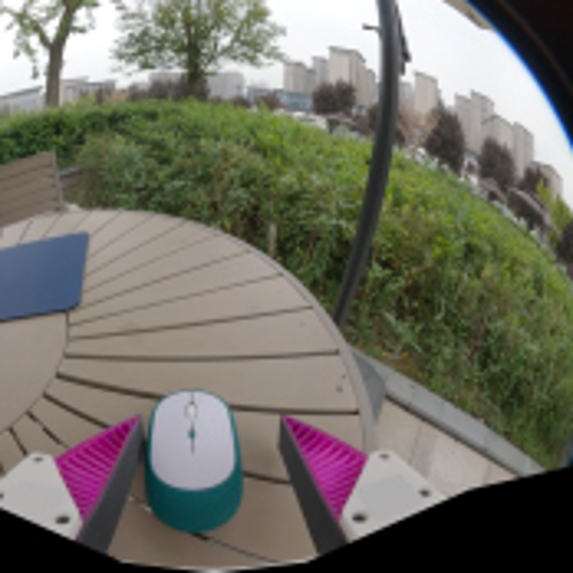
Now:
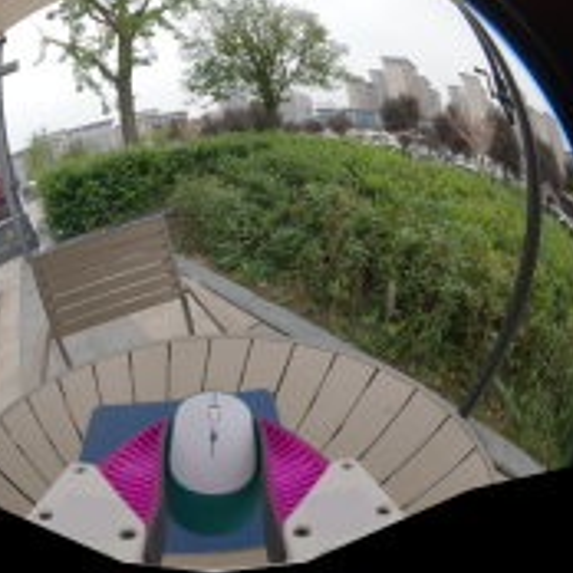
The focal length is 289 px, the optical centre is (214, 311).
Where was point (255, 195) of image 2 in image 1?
[155, 153]
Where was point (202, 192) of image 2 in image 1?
[106, 149]
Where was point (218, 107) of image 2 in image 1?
[146, 77]
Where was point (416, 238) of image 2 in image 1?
[300, 186]
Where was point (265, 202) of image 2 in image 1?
[163, 159]
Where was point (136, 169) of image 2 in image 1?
[51, 129]
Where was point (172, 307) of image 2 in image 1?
hidden
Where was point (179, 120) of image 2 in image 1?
[106, 89]
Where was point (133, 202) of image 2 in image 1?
hidden
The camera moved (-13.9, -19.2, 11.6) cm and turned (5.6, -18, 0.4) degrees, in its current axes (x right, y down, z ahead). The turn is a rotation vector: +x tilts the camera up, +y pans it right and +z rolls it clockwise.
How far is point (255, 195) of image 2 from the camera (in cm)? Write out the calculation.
In image 1: (155, 153)
Lens distortion: too large to triangulate
Depth by eye ≈ 226.4 cm
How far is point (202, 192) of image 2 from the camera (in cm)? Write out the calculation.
In image 1: (106, 149)
Lens distortion: too large to triangulate
Depth by eye ≈ 240.7 cm
